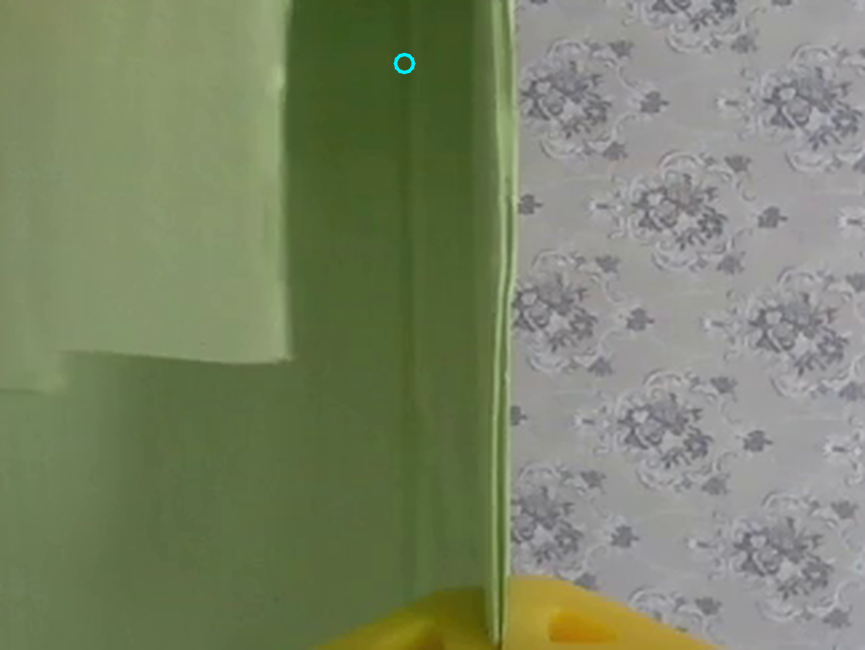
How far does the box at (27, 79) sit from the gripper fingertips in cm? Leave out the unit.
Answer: 6.1
